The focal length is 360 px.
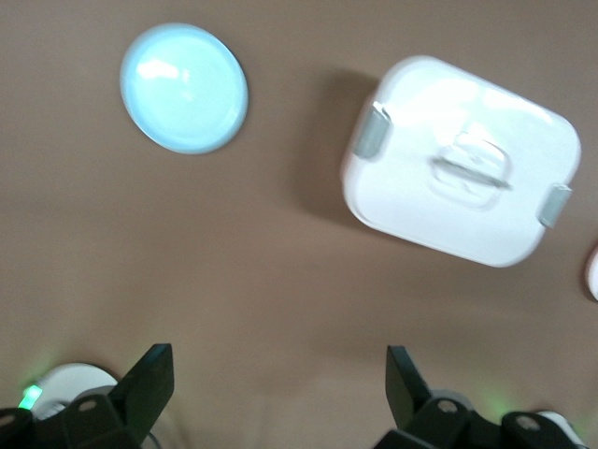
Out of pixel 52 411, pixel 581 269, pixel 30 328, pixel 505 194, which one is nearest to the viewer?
pixel 505 194

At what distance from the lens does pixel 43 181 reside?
58.9cm

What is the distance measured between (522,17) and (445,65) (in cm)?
28.4

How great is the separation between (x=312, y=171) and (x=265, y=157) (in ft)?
0.282

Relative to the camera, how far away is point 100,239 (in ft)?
2.059

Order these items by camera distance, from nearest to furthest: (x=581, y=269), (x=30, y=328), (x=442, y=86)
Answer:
(x=442, y=86), (x=30, y=328), (x=581, y=269)

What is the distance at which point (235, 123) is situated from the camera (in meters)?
0.589

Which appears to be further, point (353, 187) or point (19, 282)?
point (19, 282)

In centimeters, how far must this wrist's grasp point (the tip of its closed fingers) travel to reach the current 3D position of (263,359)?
61.2

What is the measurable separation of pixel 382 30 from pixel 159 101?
383 millimetres

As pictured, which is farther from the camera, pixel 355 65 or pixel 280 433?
pixel 280 433

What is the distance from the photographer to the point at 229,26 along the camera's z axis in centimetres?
56.4

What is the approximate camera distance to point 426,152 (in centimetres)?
50.3

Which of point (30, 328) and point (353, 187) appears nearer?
point (353, 187)

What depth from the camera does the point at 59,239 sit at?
618mm

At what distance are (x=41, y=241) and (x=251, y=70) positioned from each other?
0.460 meters

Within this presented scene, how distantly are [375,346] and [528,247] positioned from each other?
0.357m

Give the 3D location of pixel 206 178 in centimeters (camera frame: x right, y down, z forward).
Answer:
(-16.5, -8.6, 62.3)

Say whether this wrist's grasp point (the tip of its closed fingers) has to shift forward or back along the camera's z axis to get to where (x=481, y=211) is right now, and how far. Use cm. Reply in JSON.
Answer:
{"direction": "forward", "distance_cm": 37.8}

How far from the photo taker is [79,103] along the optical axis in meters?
0.565

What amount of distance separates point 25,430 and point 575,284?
0.972 m

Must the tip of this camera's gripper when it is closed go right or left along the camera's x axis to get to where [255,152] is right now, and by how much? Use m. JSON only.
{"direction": "left", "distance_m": 0.069}

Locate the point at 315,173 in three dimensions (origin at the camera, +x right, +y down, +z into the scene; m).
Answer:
(0.024, -0.098, 0.646)

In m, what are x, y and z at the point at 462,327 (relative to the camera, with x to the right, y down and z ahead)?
(0.347, 0.215, 0.781)

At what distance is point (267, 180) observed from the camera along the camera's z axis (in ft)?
2.093

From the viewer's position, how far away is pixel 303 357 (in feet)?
2.456

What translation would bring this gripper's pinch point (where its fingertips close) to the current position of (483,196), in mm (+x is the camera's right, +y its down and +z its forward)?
(280, -109, 371)
